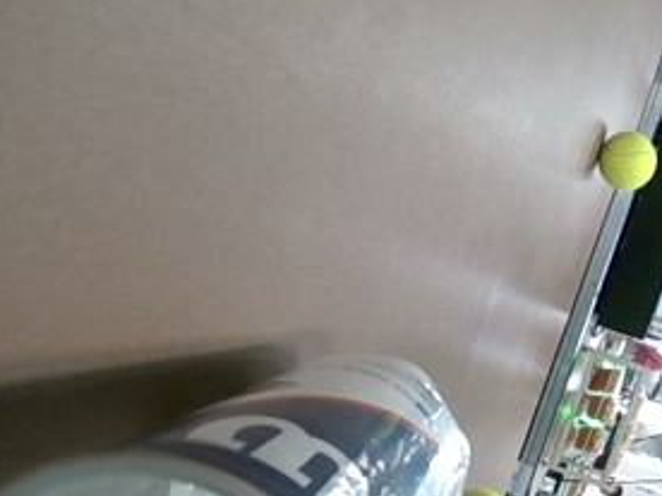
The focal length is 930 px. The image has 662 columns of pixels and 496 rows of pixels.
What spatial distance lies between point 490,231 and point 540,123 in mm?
96

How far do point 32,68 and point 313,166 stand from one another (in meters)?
0.13

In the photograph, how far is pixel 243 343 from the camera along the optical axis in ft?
0.95

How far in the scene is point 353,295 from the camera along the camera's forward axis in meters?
0.38

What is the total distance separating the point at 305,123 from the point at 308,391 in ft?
0.31

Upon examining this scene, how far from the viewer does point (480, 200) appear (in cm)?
54.3

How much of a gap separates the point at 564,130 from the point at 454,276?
26.7cm

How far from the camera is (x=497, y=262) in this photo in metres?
0.67

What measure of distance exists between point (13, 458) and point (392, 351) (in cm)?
27.9

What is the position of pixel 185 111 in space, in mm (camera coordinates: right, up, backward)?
(-31, 30, -219)

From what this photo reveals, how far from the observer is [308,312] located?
1.092 ft

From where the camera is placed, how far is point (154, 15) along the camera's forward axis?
197mm

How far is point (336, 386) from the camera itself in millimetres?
222

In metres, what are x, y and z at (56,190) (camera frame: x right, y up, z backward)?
(-0.050, 0.010, -0.186)

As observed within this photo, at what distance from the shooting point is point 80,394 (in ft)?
0.70

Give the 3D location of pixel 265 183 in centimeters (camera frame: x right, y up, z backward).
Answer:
(-1.7, 1.7, -26.9)

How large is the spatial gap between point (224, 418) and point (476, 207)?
36.2 cm

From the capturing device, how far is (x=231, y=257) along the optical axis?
0.866 feet
